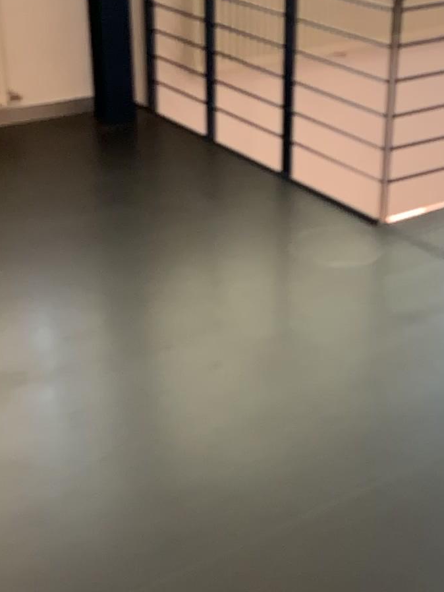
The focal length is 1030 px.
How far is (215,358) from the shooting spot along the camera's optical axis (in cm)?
307

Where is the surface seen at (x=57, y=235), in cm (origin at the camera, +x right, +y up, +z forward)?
(-61, 23, 389)

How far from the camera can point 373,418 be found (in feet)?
9.11

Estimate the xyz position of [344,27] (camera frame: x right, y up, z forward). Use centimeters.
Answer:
(49, 108, 409)

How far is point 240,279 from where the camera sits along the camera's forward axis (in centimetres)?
353

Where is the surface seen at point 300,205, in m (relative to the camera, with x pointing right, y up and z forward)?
(0.32, 0.37, 4.16)

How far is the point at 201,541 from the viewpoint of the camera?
2.35 meters

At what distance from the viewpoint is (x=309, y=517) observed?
242 cm

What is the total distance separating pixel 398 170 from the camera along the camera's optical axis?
4.03m

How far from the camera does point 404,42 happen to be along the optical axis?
388 cm

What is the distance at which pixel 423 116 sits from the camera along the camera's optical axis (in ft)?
13.2

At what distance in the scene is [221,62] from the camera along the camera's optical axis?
15.5ft
